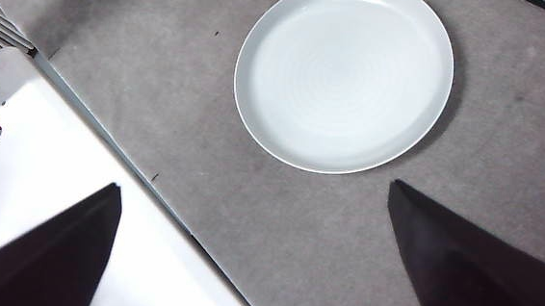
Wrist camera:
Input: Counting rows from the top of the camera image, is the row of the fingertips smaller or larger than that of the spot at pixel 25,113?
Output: larger
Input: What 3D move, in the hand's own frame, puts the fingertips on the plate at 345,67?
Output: right: 80 mm; down: 48 mm; forward: 263 mm
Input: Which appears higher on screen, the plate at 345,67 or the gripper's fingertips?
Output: the plate at 345,67
